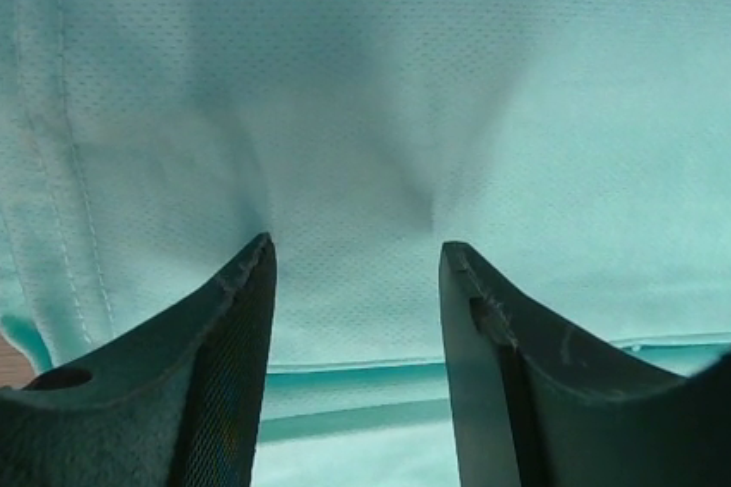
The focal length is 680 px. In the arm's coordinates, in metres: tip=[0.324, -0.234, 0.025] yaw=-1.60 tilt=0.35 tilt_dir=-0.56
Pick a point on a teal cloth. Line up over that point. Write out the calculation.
Teal cloth: at (678, 145)
Where the gripper would land: (361, 253)
Error right in the image ≈ 0.072 m
Error up in the image ≈ 0.020 m
Image right, in the arm's axes = (cos(yaw), sin(yaw)) = (cos(-1.60), sin(-1.60)) = (-0.029, -1.000)
Image up, in the arm's axes = (-sin(yaw), cos(yaw)) = (1.000, -0.029)
Move = error right × image right + error up × image up = 0.072 × (-0.029, -1.000) + 0.020 × (1.000, -0.029) = (0.018, -0.073) m
Target = tip + move = (0.324, -0.234) + (0.018, -0.073) = (0.342, -0.307) m
Length of the move = √(0.018² + (-0.073)²) = 0.075 m
Lined up already (within 0.02 m)? 0.075 ≥ 0.02, so no
